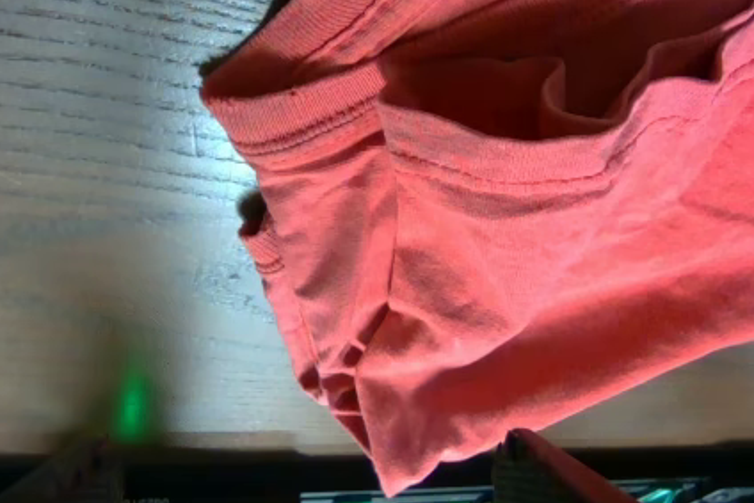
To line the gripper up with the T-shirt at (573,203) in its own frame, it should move 65 mm right and 22 mm up.
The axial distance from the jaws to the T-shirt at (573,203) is 62 mm.
